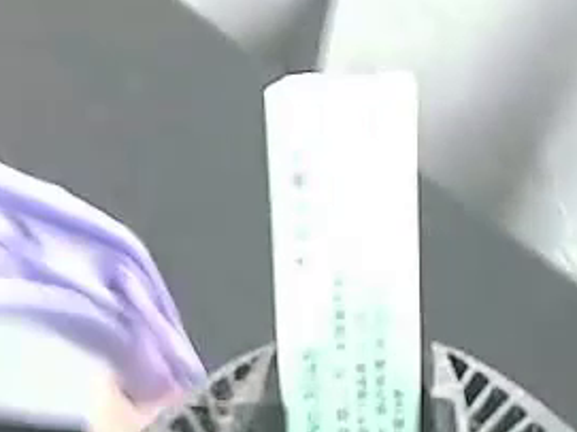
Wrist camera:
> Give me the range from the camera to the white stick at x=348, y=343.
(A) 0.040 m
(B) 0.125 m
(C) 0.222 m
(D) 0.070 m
B
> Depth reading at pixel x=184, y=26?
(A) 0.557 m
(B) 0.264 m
A
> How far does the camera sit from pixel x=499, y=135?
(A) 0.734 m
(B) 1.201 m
A
